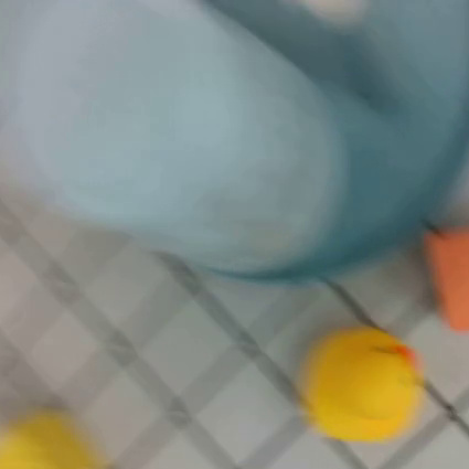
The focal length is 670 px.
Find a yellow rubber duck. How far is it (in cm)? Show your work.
Pixel: (362, 391)
Endpoints: (363, 328), (363, 440)
Apparent size = 440 - 328 = 112 px
True size ≈ 4.9 cm
Distance from the camera = focal length · true size / apparent size = 670 · 4.9 / 112 = 29.3 cm
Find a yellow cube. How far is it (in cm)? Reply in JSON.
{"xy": [38, 466], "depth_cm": 30.6}
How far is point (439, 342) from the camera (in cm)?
30.5
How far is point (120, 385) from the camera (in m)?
0.335
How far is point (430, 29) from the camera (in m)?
0.299
